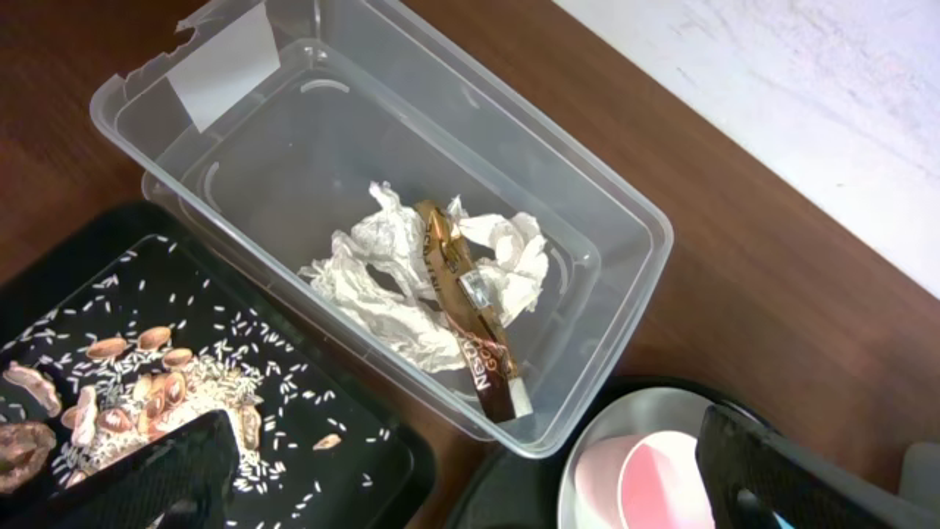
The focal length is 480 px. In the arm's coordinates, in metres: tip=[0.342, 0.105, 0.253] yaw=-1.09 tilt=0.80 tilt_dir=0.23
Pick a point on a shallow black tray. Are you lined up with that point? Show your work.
Shallow black tray: at (135, 247)
Where the gripper would land if lowered straight down: (378, 421)
Offset right in the image ≈ -0.175 m
Offset up in the image ≈ 0.113 m
Image right, in the arm's axes = (cos(yaw), sin(yaw)) = (cos(-1.09), sin(-1.09)) = (0.462, -0.887)
Image up, in the arm's axes = (-sin(yaw), cos(yaw)) = (0.887, 0.462)
Move = offset right * image right + offset up * image up = -0.175 * (0.462, -0.887) + 0.113 * (0.887, 0.462) = (0.019, 0.207) m
Target = tip + move = (0.342, 0.105) + (0.019, 0.207) = (0.361, 0.312) m
Length of the move = sqrt(0.019^2 + 0.207^2) = 0.208 m
Lined up (within 0.02 m)? 0.208 >= 0.02, so no
